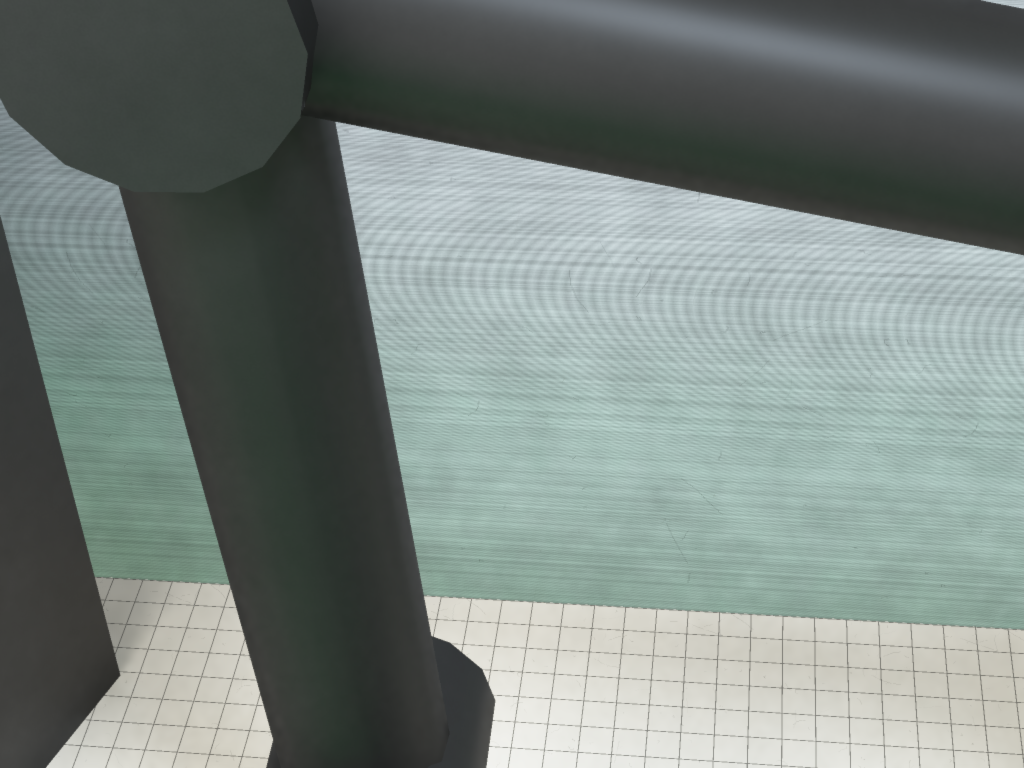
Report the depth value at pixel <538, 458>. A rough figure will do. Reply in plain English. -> 1.4 meters from the camera.
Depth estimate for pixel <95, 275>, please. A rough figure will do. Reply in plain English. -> The depth is 1.3 meters.
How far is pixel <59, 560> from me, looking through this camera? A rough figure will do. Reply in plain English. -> 1.1 meters or so.
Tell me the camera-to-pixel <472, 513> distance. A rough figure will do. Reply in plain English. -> Roughly 1.4 meters from the viewpoint.
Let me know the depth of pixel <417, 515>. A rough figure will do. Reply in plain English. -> It's roughly 1.5 meters from the lens.
